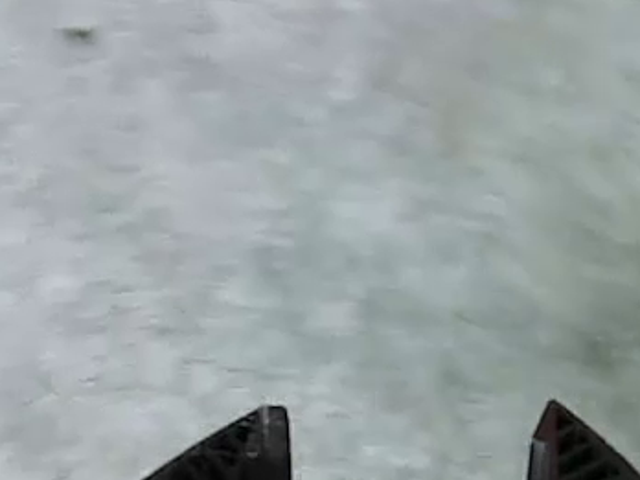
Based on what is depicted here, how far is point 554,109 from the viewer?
0.210 metres

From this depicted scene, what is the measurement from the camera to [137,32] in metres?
0.227

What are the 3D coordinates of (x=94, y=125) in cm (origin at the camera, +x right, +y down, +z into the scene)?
(-6.1, -3.1, 22.9)

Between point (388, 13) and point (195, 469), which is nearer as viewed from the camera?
point (195, 469)

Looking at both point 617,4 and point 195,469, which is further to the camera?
point 617,4

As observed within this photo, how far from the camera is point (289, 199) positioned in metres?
0.220

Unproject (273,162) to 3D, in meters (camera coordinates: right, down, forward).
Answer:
(-0.012, -0.020, 0.221)

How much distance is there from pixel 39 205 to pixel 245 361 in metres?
0.071

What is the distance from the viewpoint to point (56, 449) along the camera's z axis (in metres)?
0.231

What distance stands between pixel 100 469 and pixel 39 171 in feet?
0.274

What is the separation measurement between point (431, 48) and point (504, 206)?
0.144ft

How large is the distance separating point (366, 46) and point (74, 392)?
0.400 feet

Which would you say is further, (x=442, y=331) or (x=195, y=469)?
(x=442, y=331)

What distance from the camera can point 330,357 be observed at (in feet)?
0.715

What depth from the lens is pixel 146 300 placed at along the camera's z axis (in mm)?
226

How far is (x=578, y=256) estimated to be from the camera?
0.208m

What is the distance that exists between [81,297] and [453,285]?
0.330 ft

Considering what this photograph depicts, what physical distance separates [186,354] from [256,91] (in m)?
0.072

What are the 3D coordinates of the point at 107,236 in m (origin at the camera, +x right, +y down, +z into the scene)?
(-0.058, -0.001, 0.228)

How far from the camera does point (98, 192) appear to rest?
0.229 meters

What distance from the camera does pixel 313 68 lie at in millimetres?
219
